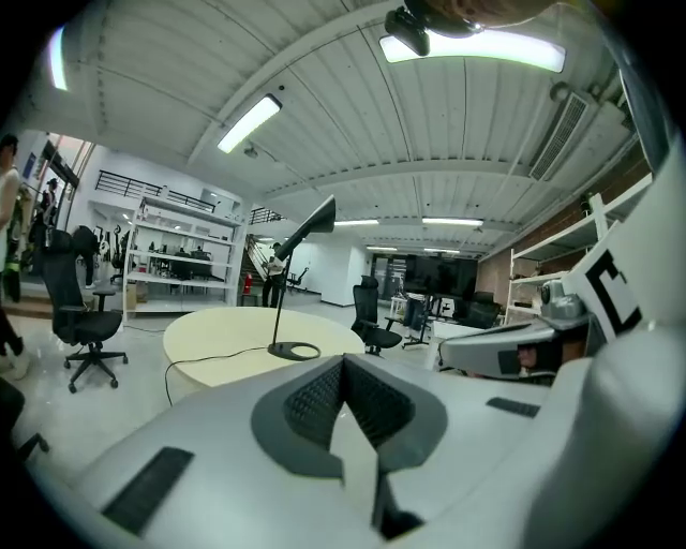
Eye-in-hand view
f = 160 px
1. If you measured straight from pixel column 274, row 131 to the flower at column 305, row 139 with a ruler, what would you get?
not in this picture
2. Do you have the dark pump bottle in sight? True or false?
false
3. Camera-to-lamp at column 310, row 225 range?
2.0 ft
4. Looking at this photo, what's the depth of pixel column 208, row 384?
1.0 ft
